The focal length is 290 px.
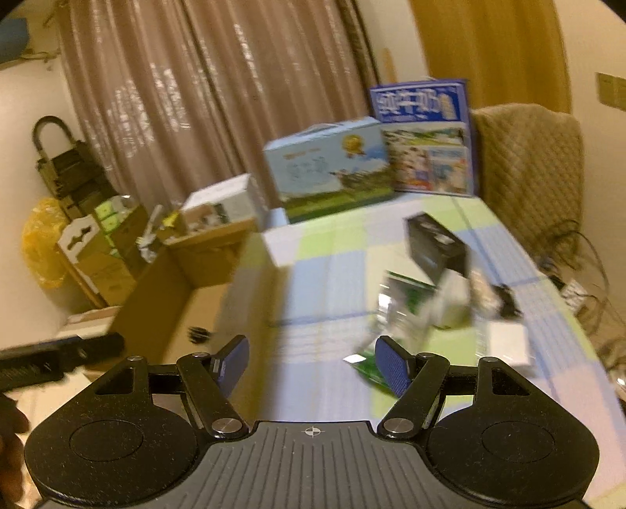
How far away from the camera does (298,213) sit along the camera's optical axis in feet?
2.340

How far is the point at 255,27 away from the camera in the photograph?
3.664 feet

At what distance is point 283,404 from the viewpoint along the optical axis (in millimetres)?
347

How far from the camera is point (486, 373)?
72 mm

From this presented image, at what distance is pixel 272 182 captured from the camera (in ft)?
5.412

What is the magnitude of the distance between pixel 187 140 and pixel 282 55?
28.62 inches

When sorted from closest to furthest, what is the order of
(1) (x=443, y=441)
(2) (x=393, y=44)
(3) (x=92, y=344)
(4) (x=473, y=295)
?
(1) (x=443, y=441), (3) (x=92, y=344), (4) (x=473, y=295), (2) (x=393, y=44)

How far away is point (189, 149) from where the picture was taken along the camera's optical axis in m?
1.512

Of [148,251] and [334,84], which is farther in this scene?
[334,84]

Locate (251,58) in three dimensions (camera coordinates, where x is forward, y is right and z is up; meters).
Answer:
(1.195, -0.312, 1.100)

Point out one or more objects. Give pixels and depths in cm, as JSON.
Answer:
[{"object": "black box", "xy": [437, 244], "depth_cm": 39.0}, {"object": "white adapter", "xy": [450, 304], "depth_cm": 33.6}, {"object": "checked tablecloth", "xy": [324, 274], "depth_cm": 54.3}, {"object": "green packet", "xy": [402, 309], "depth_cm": 35.9}]

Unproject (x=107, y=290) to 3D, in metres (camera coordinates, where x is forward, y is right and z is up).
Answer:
(1.165, -0.997, -0.094)

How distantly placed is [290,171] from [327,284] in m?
0.297

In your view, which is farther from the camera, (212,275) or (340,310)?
(212,275)

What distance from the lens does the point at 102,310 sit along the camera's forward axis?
1.233m

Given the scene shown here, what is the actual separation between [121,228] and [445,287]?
1327 millimetres

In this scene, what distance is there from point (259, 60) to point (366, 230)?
1234 millimetres

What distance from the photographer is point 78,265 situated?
106.2cm
